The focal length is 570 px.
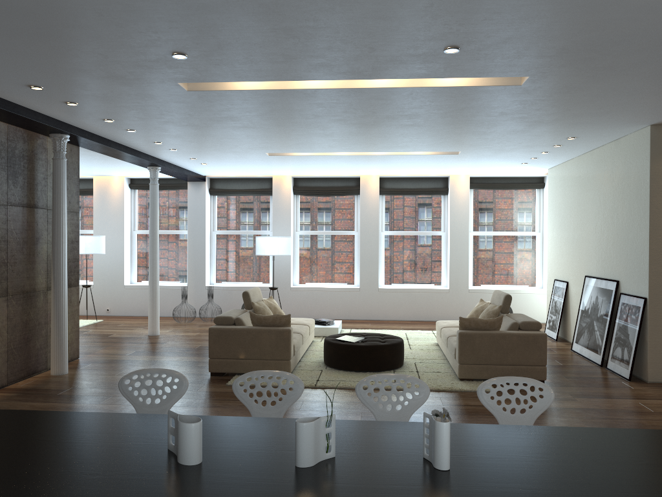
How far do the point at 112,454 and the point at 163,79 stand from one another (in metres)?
3.47

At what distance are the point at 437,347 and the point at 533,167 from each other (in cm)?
394

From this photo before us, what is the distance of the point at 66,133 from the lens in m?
6.84

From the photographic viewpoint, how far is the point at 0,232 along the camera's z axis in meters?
6.23

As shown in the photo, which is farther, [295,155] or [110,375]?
[295,155]

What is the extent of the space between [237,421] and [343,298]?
30.1 ft

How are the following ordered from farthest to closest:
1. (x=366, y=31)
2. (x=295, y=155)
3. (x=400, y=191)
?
(x=400, y=191) → (x=295, y=155) → (x=366, y=31)

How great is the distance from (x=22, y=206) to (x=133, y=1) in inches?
165

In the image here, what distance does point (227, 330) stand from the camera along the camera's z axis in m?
6.85

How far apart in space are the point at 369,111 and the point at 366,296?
6363 millimetres

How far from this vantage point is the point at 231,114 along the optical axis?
6.25m

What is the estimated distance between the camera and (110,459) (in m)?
2.32

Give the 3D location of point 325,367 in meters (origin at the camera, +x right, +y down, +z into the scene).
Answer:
(-0.07, 1.52, 7.30)

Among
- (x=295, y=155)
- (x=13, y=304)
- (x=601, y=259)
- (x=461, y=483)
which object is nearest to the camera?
(x=461, y=483)

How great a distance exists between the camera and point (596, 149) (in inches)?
327

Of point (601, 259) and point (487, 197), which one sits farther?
point (487, 197)

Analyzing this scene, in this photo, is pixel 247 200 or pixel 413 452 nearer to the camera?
pixel 413 452

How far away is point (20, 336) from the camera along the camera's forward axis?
6576 millimetres

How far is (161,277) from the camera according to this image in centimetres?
1263

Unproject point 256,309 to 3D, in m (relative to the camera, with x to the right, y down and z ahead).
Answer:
(-0.99, 0.81, 7.63)

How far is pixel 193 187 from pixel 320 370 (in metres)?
6.44

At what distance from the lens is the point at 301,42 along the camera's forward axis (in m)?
3.97

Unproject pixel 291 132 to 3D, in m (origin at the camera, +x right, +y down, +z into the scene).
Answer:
(-0.50, -1.46, 7.22)
